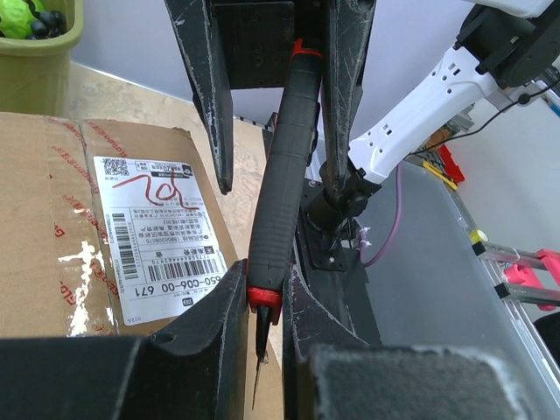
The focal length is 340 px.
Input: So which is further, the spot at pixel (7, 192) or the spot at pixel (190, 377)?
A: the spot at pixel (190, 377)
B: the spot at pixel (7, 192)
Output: B
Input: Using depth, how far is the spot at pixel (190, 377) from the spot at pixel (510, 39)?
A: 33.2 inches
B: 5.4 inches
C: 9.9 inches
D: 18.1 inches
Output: D
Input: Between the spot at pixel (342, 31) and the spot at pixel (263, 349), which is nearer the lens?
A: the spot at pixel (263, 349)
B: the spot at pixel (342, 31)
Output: A
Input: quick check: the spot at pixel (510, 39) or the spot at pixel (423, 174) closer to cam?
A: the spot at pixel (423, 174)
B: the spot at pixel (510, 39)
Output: B
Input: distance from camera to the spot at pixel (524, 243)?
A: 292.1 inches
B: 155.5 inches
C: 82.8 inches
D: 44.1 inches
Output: C
